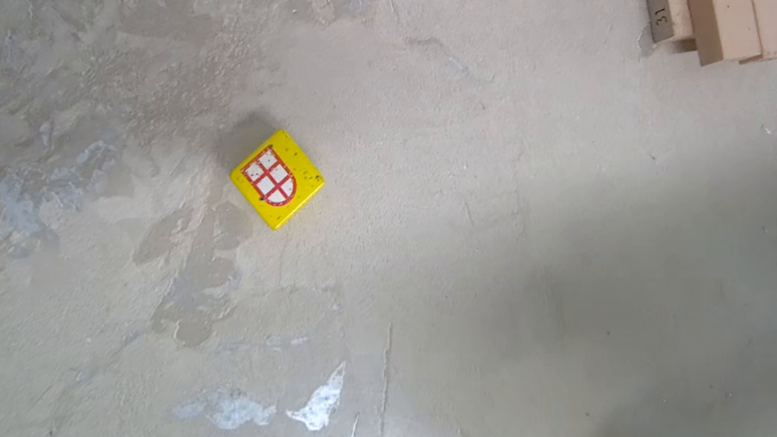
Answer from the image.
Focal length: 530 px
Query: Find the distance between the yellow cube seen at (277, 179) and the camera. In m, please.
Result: 0.216 m
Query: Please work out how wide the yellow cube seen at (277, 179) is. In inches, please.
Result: 1.1 in
